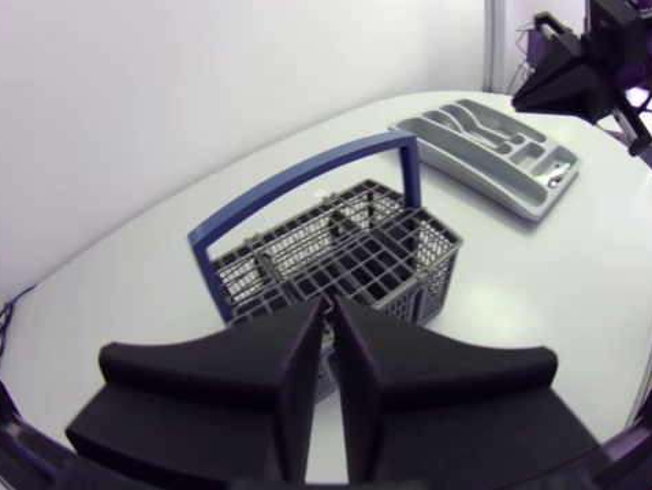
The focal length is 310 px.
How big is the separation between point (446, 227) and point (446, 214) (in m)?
0.206

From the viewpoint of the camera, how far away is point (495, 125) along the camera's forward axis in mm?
638

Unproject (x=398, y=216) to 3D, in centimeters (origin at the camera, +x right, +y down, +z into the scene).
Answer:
(7.4, -2.8, 31.0)

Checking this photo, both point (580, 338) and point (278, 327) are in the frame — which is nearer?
point (278, 327)

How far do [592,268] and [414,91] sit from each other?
862 millimetres

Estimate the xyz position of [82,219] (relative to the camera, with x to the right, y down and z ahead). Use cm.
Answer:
(-54.4, -4.5, 53.6)

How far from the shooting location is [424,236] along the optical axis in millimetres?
298

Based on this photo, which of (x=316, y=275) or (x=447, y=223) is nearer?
(x=316, y=275)

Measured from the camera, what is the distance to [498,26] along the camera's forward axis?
0.692m

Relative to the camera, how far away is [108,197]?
558 mm

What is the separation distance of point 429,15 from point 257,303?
1088 mm

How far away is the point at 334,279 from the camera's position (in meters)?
0.257

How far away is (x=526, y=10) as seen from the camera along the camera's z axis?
0.993 metres

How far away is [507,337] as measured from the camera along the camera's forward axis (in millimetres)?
313

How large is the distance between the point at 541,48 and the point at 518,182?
1048 mm

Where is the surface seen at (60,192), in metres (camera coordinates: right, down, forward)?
(-0.564, -0.098, 0.472)

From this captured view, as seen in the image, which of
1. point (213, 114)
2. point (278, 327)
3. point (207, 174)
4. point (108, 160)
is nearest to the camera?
point (278, 327)

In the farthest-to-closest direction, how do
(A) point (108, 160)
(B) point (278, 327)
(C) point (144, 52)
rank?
(A) point (108, 160), (C) point (144, 52), (B) point (278, 327)

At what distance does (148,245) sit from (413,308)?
0.499 meters

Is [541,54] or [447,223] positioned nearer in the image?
[447,223]

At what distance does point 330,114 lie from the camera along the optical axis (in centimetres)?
81.7

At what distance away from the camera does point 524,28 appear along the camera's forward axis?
41.52 inches

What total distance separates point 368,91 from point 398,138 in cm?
72.0
